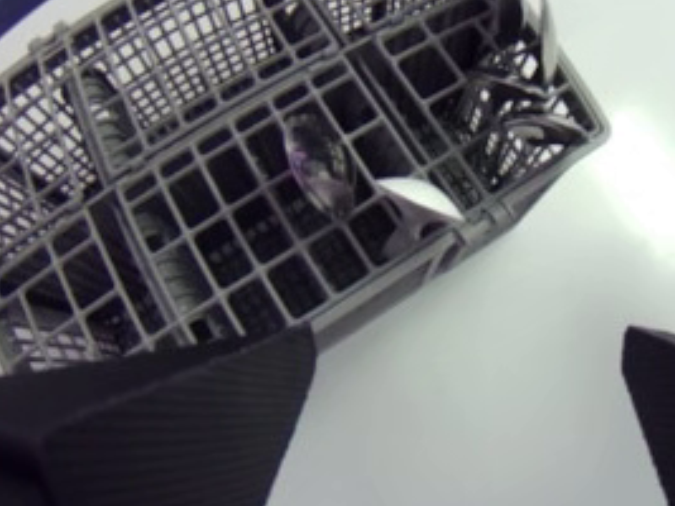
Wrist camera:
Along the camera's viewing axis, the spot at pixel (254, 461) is 3.5 in out.
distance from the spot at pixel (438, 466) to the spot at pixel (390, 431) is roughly 1.2 in
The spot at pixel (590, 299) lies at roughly 11.0 in from the camera.
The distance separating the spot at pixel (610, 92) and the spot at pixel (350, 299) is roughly 9.2 in.
